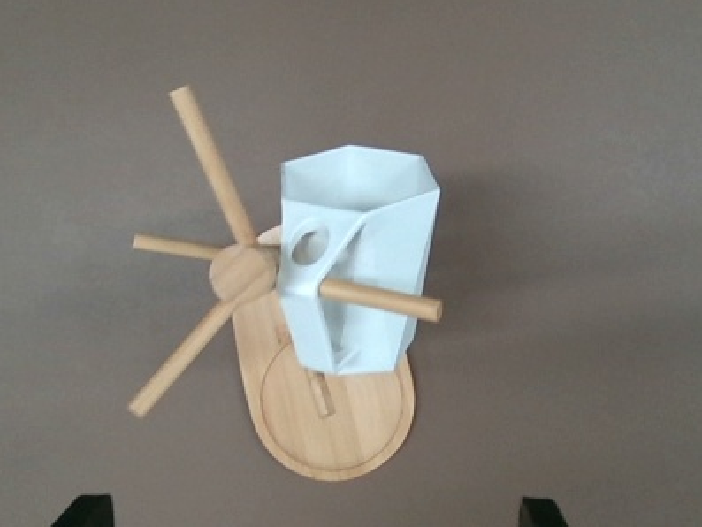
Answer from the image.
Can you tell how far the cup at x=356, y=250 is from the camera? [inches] 12.8
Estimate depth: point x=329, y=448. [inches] 22.5
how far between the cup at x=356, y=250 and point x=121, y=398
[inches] 13.7
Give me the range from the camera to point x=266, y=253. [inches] 11.7
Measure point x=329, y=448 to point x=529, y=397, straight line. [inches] 6.9
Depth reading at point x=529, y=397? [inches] 22.7
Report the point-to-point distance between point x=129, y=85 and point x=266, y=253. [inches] 13.6
